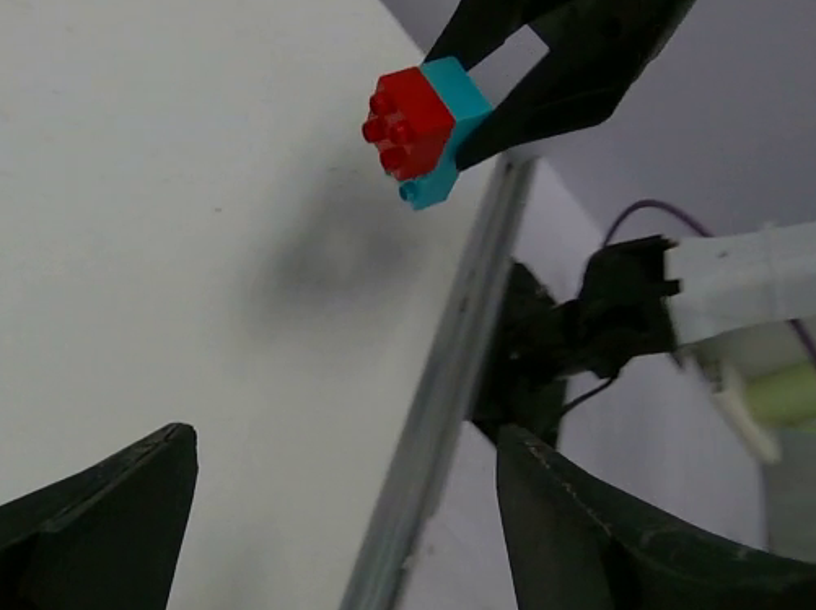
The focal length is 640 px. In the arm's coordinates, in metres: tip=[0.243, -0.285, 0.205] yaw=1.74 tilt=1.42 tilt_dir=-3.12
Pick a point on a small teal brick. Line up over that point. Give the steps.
Small teal brick: at (463, 98)
Spot straight below the gripper: (43, 553)
Gap right in the image: about 0.060 m
Gap up in the image: about 0.166 m
Image right, in the arm's axes = (cos(yaw), sin(yaw)) = (cos(1.74), sin(1.74)) = (-0.168, 0.986)
Image up, in the arm's axes = (-sin(yaw), cos(yaw)) = (-0.986, -0.168)
Move = gap right * image right + gap up * image up = 0.060 * (-0.168, 0.986) + 0.166 * (-0.986, -0.168) = (-0.174, 0.031) m
New position = tip + move = (0.243, -0.285) + (-0.174, 0.031) = (0.069, -0.254) m
Distance to move = sqrt((-0.174)^2 + 0.031^2) = 0.177 m
Already lined up (within 0.02 m)? 0.177 >= 0.02, so no
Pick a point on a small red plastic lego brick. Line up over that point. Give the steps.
Small red plastic lego brick: at (408, 126)
Spot straight below the gripper: (43, 553)
Gap right in the image: about 0.041 m
Gap up in the image: about 0.147 m
Image right, in the arm's axes = (cos(yaw), sin(yaw)) = (cos(1.74), sin(1.74)) = (-0.168, 0.986)
Image up, in the arm's axes = (-sin(yaw), cos(yaw)) = (-0.986, -0.168)
Move = gap right * image right + gap up * image up = 0.041 * (-0.168, 0.986) + 0.147 * (-0.986, -0.168) = (-0.152, 0.016) m
New position = tip + move = (0.243, -0.285) + (-0.152, 0.016) = (0.091, -0.269) m
Distance to move = sqrt((-0.152)^2 + 0.016^2) = 0.153 m
Already lined up (within 0.02 m)? 0.153 >= 0.02, so no
